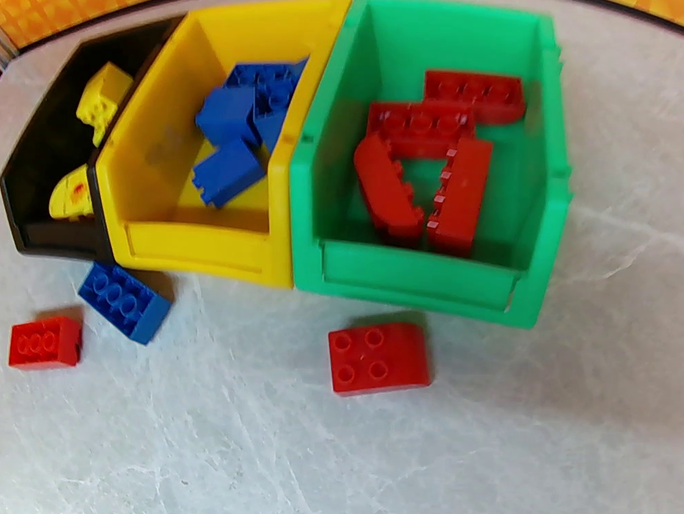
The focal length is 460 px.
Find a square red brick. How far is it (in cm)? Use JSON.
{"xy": [377, 358], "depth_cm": 22.8}
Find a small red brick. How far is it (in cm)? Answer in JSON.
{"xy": [46, 342], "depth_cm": 26.2}
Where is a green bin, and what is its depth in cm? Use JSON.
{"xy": [407, 281], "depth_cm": 21.5}
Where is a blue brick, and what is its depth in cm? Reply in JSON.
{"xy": [123, 302], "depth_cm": 25.6}
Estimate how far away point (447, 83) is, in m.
0.260
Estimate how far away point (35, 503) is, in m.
0.254
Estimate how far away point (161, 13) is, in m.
0.387
